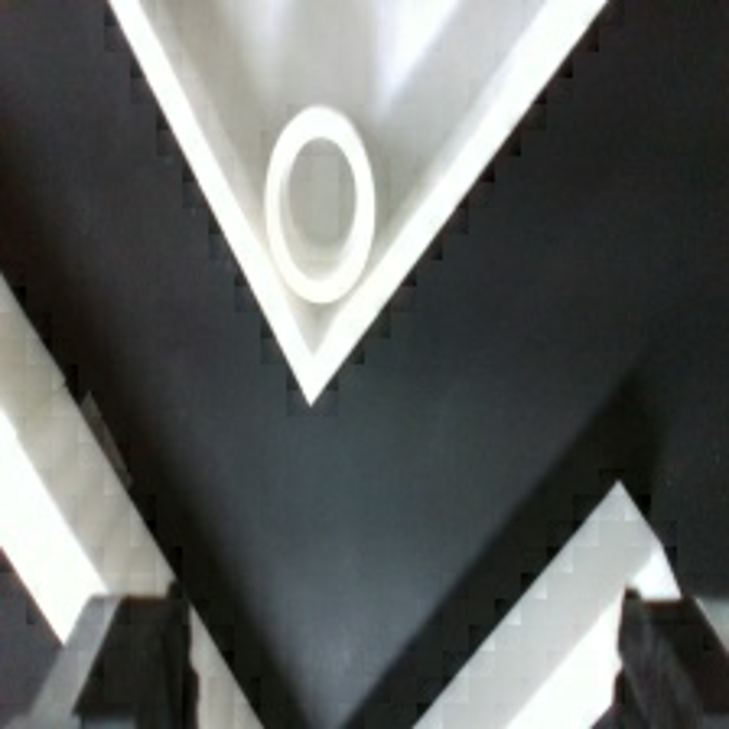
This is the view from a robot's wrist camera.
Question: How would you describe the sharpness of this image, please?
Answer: Slightly blurry, with blocky compression artifacts.

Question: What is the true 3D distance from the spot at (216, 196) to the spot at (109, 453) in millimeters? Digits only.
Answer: 78

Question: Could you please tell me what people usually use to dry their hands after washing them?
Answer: A towel.

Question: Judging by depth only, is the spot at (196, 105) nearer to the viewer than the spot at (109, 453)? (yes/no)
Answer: yes

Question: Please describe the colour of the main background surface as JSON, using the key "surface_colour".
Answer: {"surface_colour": "black"}

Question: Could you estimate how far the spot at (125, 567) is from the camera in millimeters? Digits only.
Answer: 172

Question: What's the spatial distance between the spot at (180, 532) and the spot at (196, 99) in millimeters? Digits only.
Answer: 91

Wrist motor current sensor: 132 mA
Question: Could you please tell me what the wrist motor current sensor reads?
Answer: The wrist motor current sensor reads 132 mA.

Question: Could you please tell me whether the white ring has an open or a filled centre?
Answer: The white ring has an open centre.

